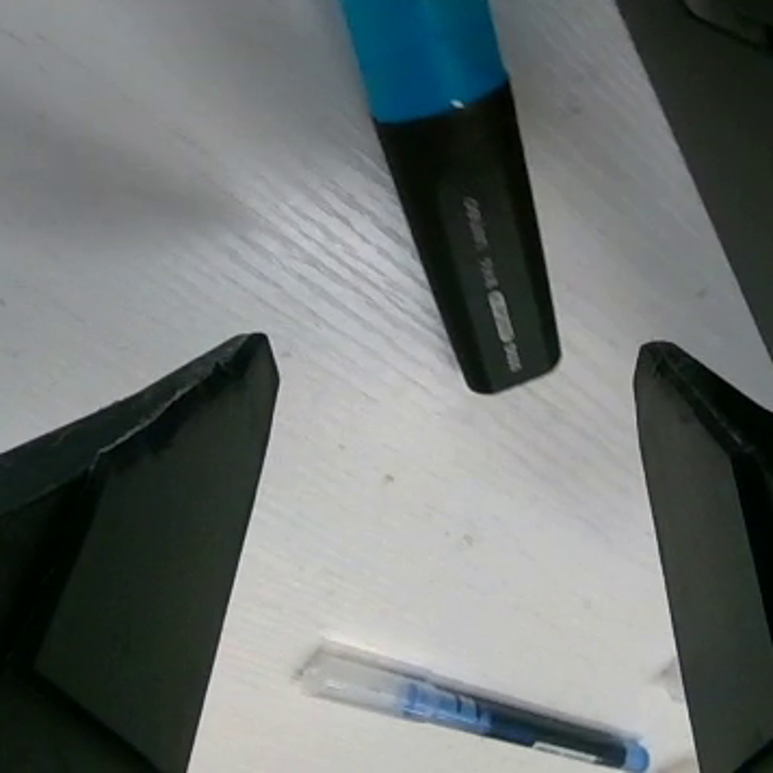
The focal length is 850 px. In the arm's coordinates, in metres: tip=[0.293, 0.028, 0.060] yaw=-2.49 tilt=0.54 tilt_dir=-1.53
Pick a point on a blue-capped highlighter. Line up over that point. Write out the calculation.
Blue-capped highlighter: pixel (449, 198)
Spot straight below the gripper: (396, 257)
Gap right in the image ≈ 0.008 m
Gap up in the image ≈ 0.018 m
Image right, in the arm's axes = (cos(yaw), sin(yaw)) = (cos(-2.49), sin(-2.49)) = (-0.795, -0.606)
Image up, in the arm's axes = (-sin(yaw), cos(yaw)) = (0.606, -0.795)
Move = gap right × image right + gap up × image up = 0.008 × (-0.795, -0.606) + 0.018 × (0.606, -0.795) = (0.005, -0.019) m
Target = tip + move = (0.293, 0.028) + (0.005, -0.019) = (0.298, 0.009) m
Distance to move = √(0.005² + (-0.019)²) = 0.01965 m
Lined up before moving (within 0.02 m)? 0.01965 < 0.02, so yes
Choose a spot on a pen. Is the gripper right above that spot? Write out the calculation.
Pen: pixel (468, 706)
Spot straight below the gripper: (396, 257)
Gap right in the image ≈ 0.016 m
Gap up in the image ≈ -0.158 m
Image right, in the arm's axes = (cos(yaw), sin(yaw)) = (cos(-2.49), sin(-2.49)) = (-0.795, -0.606)
Image up, in the arm's axes = (-sin(yaw), cos(yaw)) = (0.606, -0.795)
Move = gap right × image right + gap up × image up = 0.016 × (-0.795, -0.606) + (-0.158) × (0.606, -0.795) = (-0.108, 0.116) m
Target = tip + move = (0.293, 0.028) + (-0.108, 0.116) = (0.185, 0.144) m
Distance to move = √((-0.108)² + 0.116²) = 0.158 m
Lined up (within 0.02 m)? 0.158 ≥ 0.02, so no
